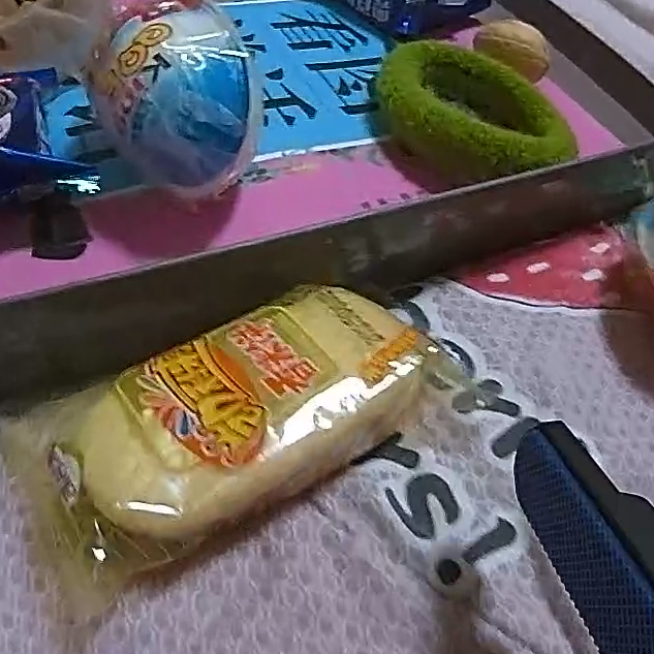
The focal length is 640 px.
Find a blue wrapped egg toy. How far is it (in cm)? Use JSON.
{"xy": [180, 96], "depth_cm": 16.3}
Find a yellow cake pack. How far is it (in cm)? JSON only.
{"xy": [235, 412], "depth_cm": 12.4}
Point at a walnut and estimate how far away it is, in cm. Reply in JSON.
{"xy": [511, 45], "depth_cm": 24.3}
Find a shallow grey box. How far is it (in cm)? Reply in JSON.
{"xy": [266, 282], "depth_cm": 15.5}
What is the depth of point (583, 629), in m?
0.106
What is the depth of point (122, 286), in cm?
13.9
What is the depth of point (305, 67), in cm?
25.6
